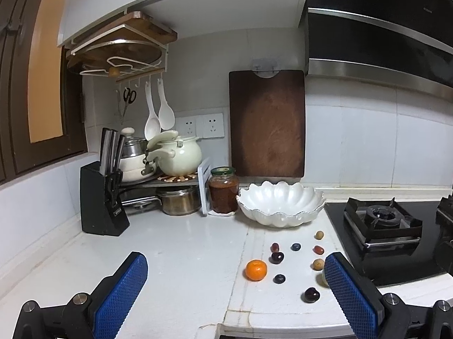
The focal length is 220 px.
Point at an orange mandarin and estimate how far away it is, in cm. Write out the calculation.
Location: (256, 269)
Endpoints: (245, 270), (267, 270)
Size in pixels = 267 - 245 = 22 px
Real size ≈ 4.3 cm
Depth = focal length * real size / size in pixels = 220 * 4.3 / 22 = 43.0 cm
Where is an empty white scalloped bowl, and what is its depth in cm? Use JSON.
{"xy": [280, 203], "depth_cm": 75.8}
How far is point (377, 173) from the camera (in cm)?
72.9
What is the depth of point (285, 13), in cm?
48.2
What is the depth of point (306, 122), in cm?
72.0
